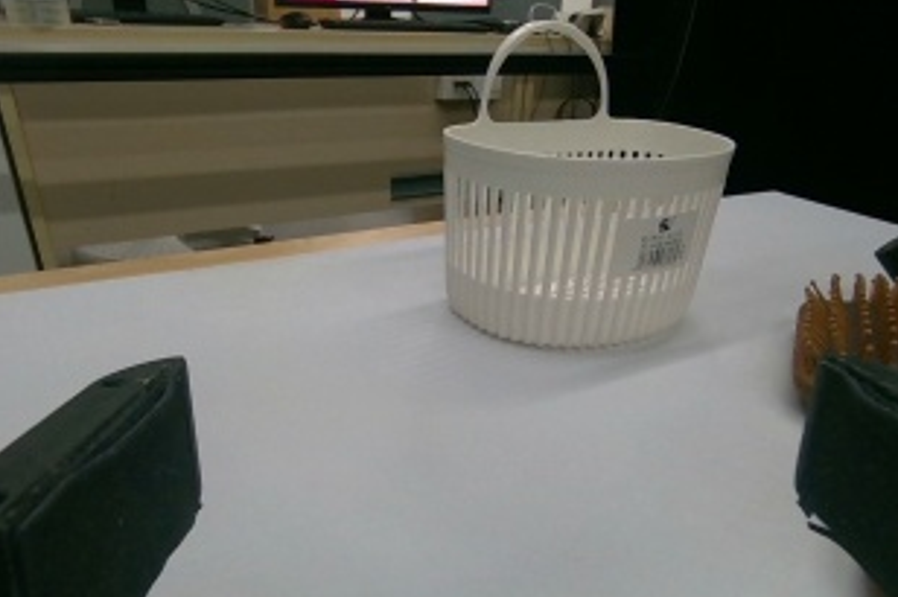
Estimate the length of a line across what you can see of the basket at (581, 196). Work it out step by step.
True size ≈ 14.5 cm
Edge pixels: (444, 155), (710, 230)
Size in pixels = √((710 - 444)² + (230 - 155)²) = 276 px
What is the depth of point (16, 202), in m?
1.212
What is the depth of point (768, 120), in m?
1.137
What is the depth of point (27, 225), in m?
1.237
